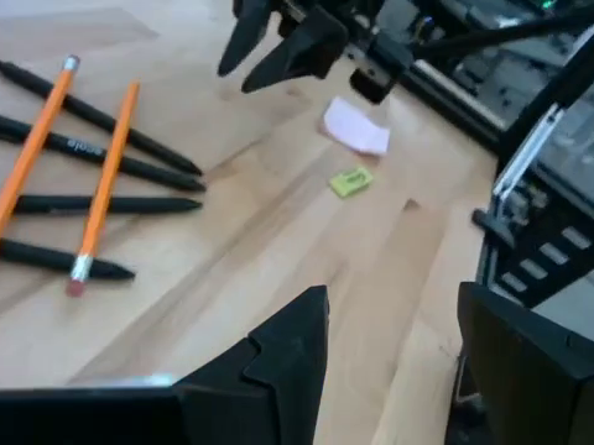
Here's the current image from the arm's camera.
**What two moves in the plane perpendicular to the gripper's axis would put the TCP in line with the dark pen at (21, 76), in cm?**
left: 22.6 centimeters / up: 6.0 centimeters

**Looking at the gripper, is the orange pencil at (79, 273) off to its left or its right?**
left

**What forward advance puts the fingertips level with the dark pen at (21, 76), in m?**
0.177 meters

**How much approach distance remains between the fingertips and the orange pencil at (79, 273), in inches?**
2.9 inches

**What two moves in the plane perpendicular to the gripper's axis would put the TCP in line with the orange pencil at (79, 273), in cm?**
left: 14.2 centimeters / down: 3.1 centimeters

